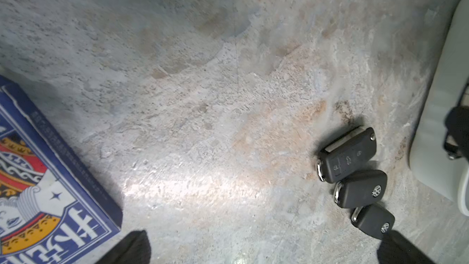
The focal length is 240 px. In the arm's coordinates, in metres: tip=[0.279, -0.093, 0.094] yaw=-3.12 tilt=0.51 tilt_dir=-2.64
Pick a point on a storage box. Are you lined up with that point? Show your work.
Storage box: pixel (22, 211)
Where the gripper would land: (209, 155)
Gap right in the picture ≈ -0.095 m
Gap up in the picture ≈ 0.001 m
Picture right, in the arm's axes = (cos(yaw), sin(yaw)) = (cos(-3.12), sin(-3.12)) = (-1.000, -0.022)
Picture up, in the arm's axes = (-sin(yaw), cos(yaw)) = (0.022, -1.000)
Move = gap right · picture right + gap up · picture up = -0.095 · (-1.000, -0.022) + 0.001 · (0.022, -1.000) = (0.095, 0.001) m
New position = tip + move = (0.279, -0.093) + (0.095, 0.001) = (0.374, -0.092) m
Length of the move = √(0.095² + 0.001²) = 0.095 m
Lined up (within 0.02 m)? 0.095 ≥ 0.02, so no
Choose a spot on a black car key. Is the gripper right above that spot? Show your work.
Black car key: pixel (360, 190)
Where the gripper would land: (209, 155)
Gap right in the picture ≈ 0.144 m
Gap up in the picture ≈ -0.060 m
Picture right, in the arm's axes = (cos(yaw), sin(yaw)) = (cos(-3.12), sin(-3.12)) = (-1.000, -0.022)
Picture up, in the arm's axes = (-sin(yaw), cos(yaw)) = (0.022, -1.000)
Move = gap right · picture right + gap up · picture up = 0.144 · (-1.000, -0.022) + (-0.060) · (0.022, -1.000) = (-0.145, 0.057) m
New position = tip + move = (0.279, -0.093) + (-0.145, 0.057) = (0.134, -0.036) m
Length of the move = √((-0.145)² + 0.057²) = 0.156 m
Lined up (within 0.02 m)? 0.156 ≥ 0.02, so no
